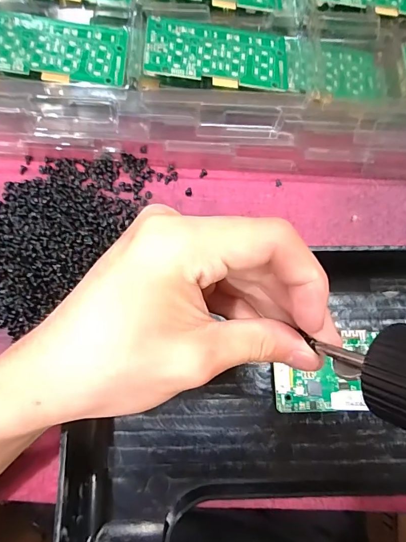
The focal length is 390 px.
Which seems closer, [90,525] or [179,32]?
[90,525]

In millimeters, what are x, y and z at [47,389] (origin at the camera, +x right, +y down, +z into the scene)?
(-58, 44, 143)

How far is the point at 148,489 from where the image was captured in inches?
8.88

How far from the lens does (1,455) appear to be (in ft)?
0.540

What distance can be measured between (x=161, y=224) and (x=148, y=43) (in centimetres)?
18.1

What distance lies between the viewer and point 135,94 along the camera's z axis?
25.1 cm

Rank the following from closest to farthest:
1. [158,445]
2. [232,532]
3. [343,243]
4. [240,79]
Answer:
[158,445] → [240,79] → [343,243] → [232,532]

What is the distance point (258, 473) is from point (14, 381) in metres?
0.159

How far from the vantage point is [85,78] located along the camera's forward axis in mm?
250

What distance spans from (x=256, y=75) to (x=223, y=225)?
0.172 meters

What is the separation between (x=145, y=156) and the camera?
0.291 m

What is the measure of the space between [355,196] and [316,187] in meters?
0.029

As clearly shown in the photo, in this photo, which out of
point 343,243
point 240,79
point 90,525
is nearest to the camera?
point 90,525

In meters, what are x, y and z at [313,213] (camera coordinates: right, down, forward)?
(0.081, -0.042, 0.289)

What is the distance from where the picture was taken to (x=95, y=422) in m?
0.223

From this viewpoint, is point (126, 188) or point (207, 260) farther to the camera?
point (126, 188)

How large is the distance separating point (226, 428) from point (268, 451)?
1.12 inches

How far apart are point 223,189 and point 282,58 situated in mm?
96

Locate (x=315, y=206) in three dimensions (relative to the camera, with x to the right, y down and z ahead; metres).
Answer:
(0.083, -0.048, 0.291)

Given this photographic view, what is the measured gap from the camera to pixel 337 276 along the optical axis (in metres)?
0.313

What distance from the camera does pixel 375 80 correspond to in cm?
28.6

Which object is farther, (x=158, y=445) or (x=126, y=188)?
(x=126, y=188)

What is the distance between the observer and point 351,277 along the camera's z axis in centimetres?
31.1
